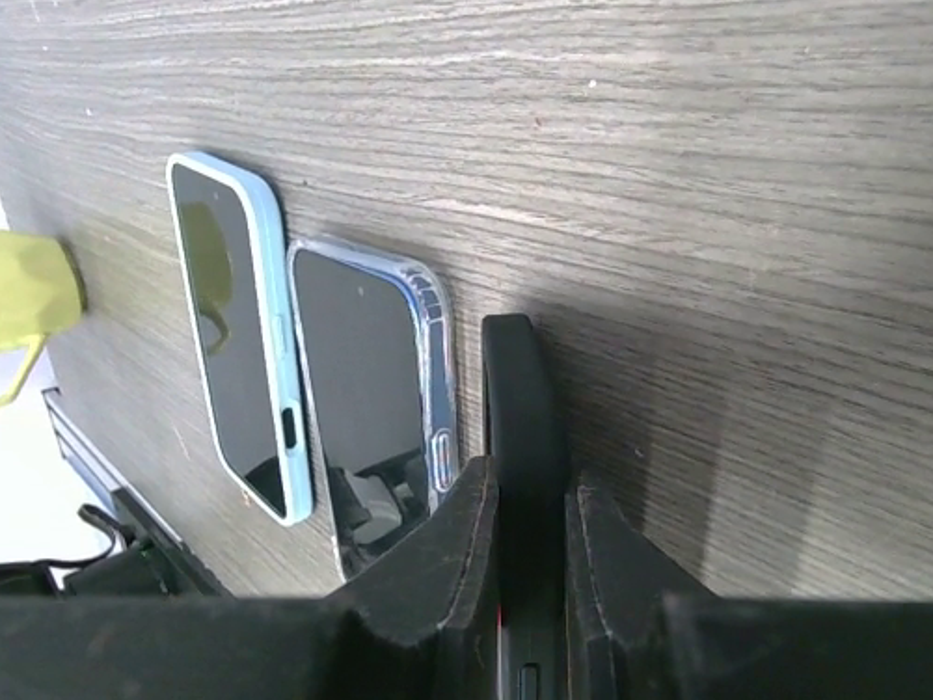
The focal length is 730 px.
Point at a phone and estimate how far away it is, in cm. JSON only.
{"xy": [229, 226], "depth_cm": 26.4}
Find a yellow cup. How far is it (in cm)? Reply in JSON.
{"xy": [13, 282], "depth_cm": 45.2}
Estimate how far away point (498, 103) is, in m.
0.169
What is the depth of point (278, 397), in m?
0.283
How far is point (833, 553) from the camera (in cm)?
14.3
